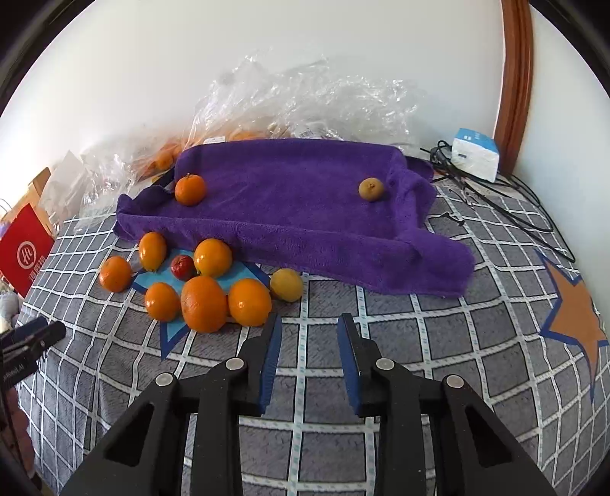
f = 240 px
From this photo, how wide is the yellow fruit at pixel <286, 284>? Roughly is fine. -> About 1 in
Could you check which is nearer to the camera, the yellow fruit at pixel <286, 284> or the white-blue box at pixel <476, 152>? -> The yellow fruit
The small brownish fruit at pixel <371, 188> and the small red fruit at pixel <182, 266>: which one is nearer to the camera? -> The small red fruit
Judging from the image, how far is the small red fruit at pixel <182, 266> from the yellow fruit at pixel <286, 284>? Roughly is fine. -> About 4 in
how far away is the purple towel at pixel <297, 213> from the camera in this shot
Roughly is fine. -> About 10 in
